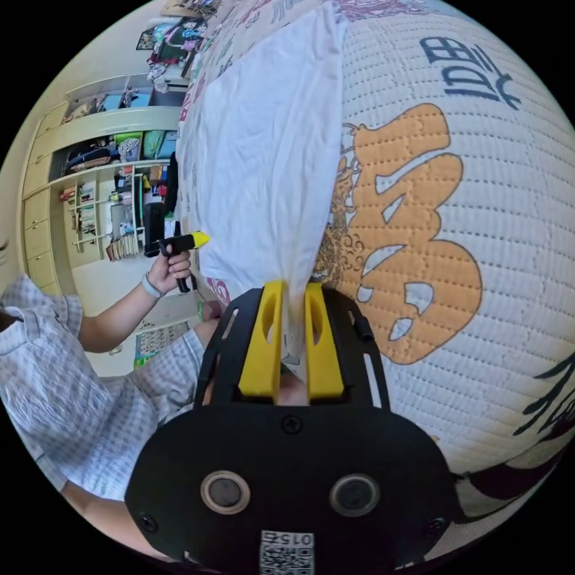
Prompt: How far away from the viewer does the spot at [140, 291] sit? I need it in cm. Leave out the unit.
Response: 35.3

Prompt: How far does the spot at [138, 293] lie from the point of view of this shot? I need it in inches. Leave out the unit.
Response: 13.9

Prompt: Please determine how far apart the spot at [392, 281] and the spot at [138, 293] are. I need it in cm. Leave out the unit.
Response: 50.0

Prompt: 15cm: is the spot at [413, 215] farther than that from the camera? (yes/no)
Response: no

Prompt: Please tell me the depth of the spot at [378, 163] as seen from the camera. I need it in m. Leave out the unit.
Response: 0.077

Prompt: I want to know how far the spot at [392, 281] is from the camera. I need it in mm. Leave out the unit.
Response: 89

